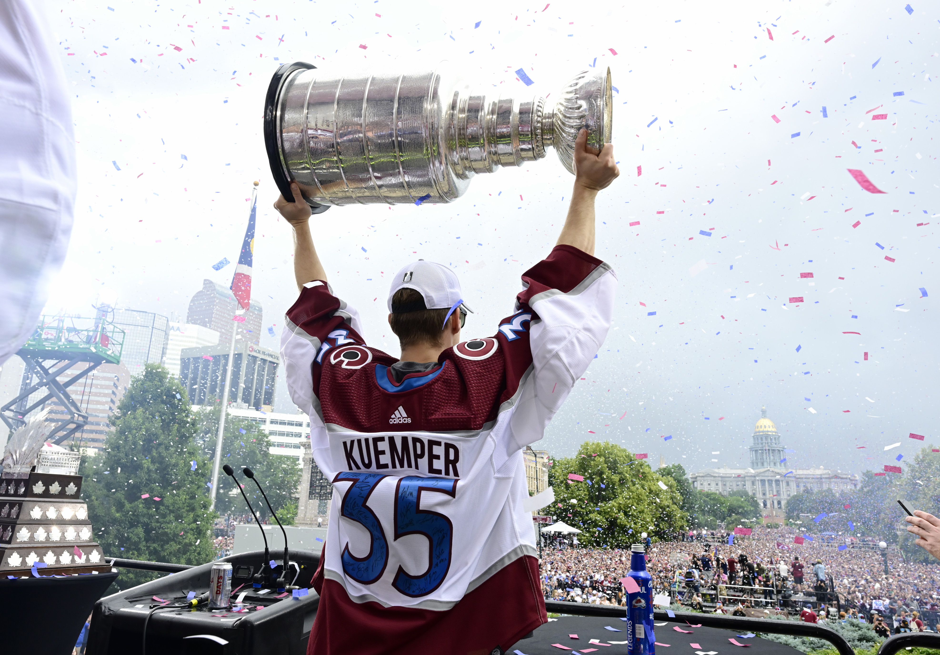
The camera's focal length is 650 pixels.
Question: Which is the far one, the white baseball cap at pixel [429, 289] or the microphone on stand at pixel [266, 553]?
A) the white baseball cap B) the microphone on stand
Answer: B)

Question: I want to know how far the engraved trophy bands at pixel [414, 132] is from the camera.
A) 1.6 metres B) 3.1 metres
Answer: A)

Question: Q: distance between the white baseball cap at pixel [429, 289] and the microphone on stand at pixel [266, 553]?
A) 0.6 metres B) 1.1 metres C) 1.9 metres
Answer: B)

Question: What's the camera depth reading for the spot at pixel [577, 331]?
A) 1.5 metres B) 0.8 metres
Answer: A)

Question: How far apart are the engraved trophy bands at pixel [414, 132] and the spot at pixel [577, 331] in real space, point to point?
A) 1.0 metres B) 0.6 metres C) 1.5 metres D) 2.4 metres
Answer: B)

